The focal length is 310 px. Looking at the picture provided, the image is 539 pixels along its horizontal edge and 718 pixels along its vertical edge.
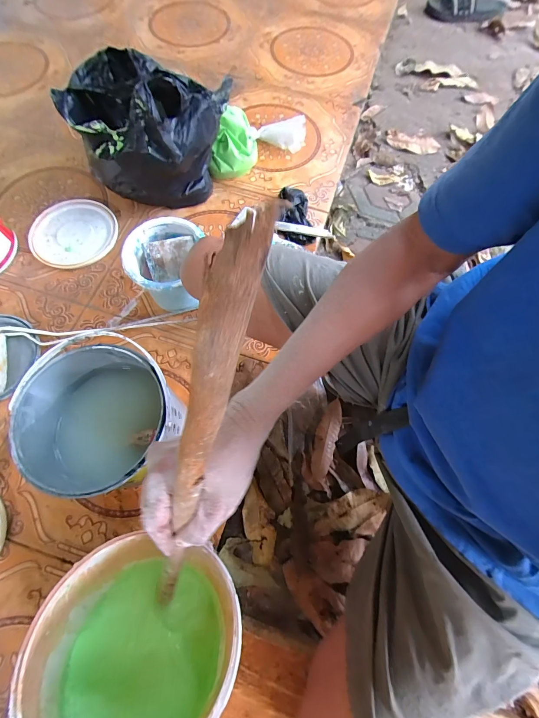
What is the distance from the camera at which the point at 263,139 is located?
78.8 centimetres

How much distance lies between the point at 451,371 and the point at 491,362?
30 millimetres

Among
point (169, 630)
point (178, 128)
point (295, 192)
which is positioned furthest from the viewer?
point (295, 192)

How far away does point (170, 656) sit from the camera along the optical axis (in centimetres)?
38.0

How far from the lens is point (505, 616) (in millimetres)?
291

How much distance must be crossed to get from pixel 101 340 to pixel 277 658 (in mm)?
592

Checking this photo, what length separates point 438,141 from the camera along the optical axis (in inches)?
33.33

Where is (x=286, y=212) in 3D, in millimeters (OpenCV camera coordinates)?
(37, -327, 692)

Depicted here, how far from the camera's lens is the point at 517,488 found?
9.30 inches

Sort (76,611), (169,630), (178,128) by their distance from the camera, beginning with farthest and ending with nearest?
(178,128) → (169,630) → (76,611)

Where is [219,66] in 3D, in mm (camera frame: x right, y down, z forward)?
(-147, -861, 912)

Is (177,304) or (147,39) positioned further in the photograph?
(147,39)

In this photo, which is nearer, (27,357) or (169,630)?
(169,630)

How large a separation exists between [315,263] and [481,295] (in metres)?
0.200

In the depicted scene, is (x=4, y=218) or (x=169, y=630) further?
(x=4, y=218)

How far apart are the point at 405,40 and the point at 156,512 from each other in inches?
59.87

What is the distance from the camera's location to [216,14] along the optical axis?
1019 mm

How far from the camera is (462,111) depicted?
91.1 centimetres

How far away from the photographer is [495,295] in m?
0.226

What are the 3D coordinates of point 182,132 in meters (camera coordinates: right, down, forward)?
(-0.158, -0.414, 0.566)

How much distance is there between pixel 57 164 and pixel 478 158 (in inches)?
36.82

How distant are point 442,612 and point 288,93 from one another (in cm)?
117.0

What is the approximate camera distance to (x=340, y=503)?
52.9 centimetres
